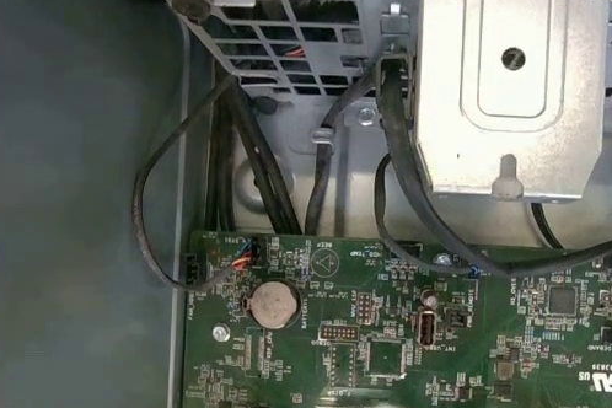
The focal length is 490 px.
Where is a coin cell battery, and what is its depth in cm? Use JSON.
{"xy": [274, 300], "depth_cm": 20.6}
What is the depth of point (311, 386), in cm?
21.2
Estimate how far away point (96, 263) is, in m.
0.153
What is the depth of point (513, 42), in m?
0.126
